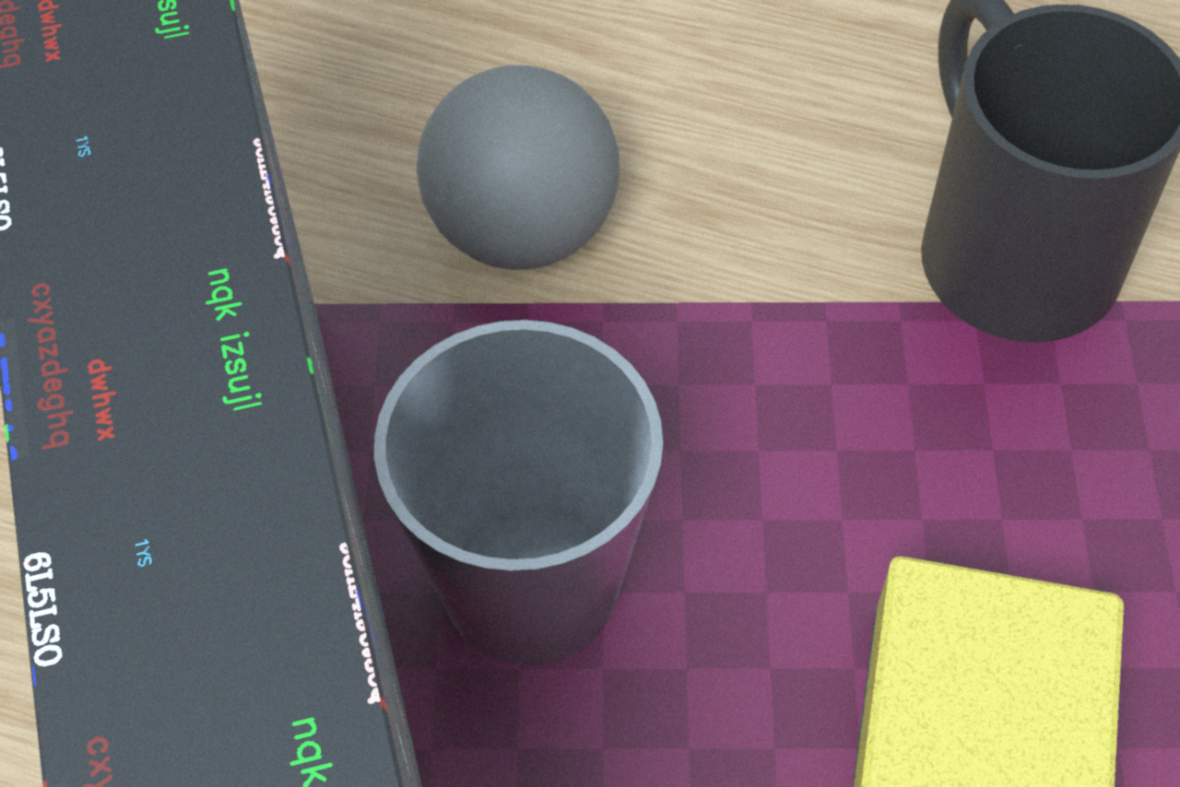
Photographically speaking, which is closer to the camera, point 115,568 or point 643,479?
point 115,568

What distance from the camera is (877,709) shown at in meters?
0.48

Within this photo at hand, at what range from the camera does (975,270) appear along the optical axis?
569 millimetres

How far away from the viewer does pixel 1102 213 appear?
0.53 metres

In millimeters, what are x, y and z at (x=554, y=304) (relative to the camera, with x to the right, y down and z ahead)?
(-12, -30, 598)

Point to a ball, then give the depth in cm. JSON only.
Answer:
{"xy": [518, 167], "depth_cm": 55.5}

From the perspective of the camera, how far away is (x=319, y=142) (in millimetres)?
638

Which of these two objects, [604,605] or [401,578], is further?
[401,578]

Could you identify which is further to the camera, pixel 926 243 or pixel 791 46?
pixel 791 46

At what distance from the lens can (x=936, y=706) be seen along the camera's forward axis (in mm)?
483

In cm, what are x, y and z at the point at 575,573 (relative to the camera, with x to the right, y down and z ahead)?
(-0.4, 4.7, 46.3)

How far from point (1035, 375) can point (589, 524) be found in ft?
0.51

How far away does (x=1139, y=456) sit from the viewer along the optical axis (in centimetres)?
56.5

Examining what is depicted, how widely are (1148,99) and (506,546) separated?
24.2 centimetres

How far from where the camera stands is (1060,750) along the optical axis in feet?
1.56

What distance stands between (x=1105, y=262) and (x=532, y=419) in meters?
0.19

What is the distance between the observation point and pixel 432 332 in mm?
592

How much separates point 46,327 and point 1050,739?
0.933 ft
